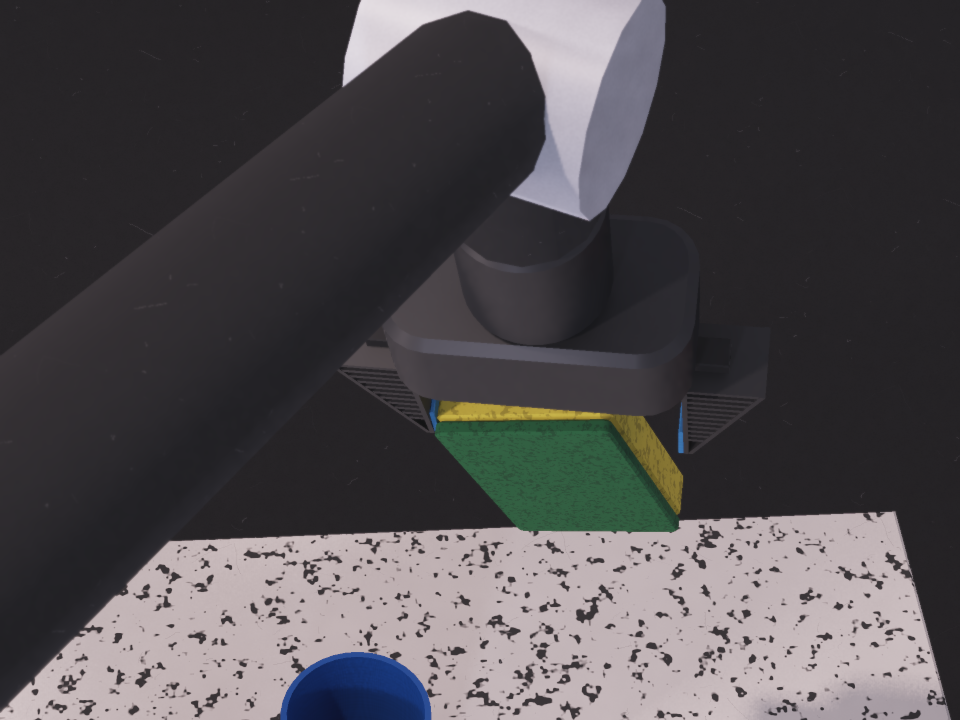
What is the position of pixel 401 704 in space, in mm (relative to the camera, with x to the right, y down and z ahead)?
(-39, 172, 1060)

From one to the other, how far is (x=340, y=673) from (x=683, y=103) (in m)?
1.892

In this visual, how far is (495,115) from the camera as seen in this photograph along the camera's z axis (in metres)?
0.517

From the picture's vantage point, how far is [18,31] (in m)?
2.911

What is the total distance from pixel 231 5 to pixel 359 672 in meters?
2.037

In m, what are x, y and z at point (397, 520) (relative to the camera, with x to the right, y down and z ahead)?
(-0.091, 0.177, 2.341)

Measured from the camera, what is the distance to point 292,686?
1.031 meters

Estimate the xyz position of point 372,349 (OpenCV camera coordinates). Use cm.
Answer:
(-3.8, -0.4, 74.3)

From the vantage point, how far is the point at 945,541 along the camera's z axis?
234.2cm

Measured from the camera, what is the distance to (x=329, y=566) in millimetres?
1221

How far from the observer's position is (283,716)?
3.343ft

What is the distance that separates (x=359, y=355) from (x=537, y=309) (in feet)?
0.357

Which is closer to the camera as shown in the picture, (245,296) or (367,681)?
(245,296)

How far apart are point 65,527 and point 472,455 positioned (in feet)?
1.469

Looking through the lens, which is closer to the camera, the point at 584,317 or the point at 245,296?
the point at 245,296

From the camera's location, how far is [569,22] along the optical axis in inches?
21.26

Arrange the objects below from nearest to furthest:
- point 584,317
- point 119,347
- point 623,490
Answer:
point 119,347, point 584,317, point 623,490

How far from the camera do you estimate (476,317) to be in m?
0.680

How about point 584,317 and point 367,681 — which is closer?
point 584,317

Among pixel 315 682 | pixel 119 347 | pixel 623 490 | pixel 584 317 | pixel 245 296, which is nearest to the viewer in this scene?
pixel 119 347

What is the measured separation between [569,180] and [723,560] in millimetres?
714

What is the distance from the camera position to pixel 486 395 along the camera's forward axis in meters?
0.713

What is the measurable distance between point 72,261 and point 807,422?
0.911 m
